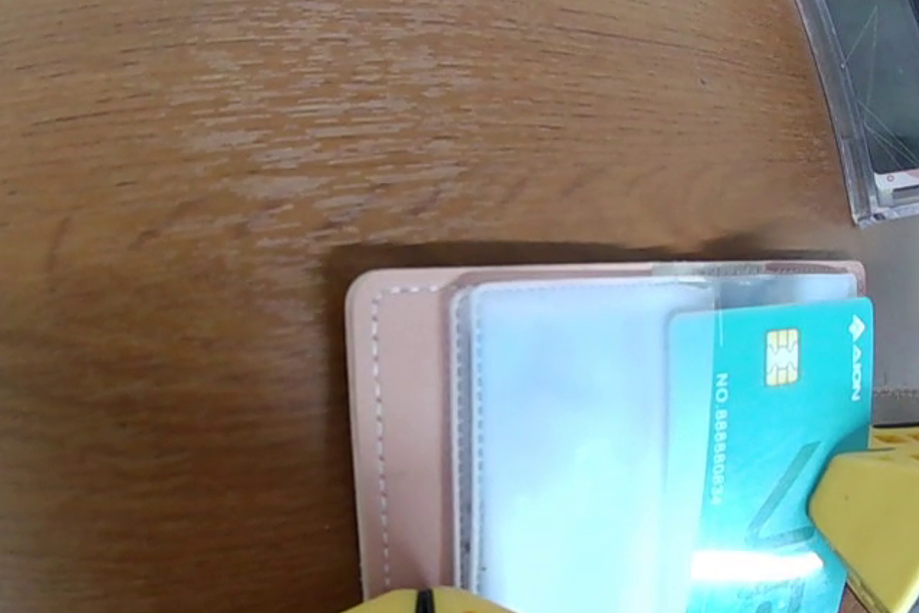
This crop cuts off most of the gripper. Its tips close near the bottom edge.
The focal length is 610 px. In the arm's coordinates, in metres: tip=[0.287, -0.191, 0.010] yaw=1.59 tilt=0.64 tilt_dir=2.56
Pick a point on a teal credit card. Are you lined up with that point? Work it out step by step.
Teal credit card: at (766, 466)
Going straight down, the gripper lands at: (445, 592)
Offset right in the image ≈ 0.058 m
Offset up in the image ≈ 0.017 m
Image right, in the arm's axes = (cos(yaw), sin(yaw)) = (cos(1.59), sin(1.59)) = (-0.019, 1.000)
Image up, in the arm's axes = (-sin(yaw), cos(yaw)) = (-1.000, -0.019)
Move = offset right · image right + offset up · image up = 0.058 · (-0.019, 1.000) + 0.017 · (-1.000, -0.019) = (-0.018, 0.058) m
Goal = tip + move = (0.287, -0.191) + (-0.018, 0.058) = (0.269, -0.133) m
Distance to move = √((-0.018)² + 0.058²) = 0.061 m
Lined up (within 0.02 m)? 0.061 ≥ 0.02, so no
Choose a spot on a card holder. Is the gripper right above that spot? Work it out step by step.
Card holder: at (403, 426)
Going straight down, the gripper lands at: (445, 592)
Offset right in the image ≈ -0.008 m
Offset up in the image ≈ 0.029 m
Image right, in the arm's axes = (cos(yaw), sin(yaw)) = (cos(1.59), sin(1.59)) = (-0.019, 1.000)
Image up, in the arm's axes = (-sin(yaw), cos(yaw)) = (-1.000, -0.019)
Move = offset right · image right + offset up · image up = -0.008 · (-0.019, 1.000) + 0.029 · (-1.000, -0.019) = (-0.029, -0.009) m
Goal = tip + move = (0.287, -0.191) + (-0.029, -0.009) = (0.258, -0.200) m
Distance to move = √((-0.029)² + (-0.009)²) = 0.030 m
Lined up (within 0.02 m)? 0.030 ≥ 0.02, so no
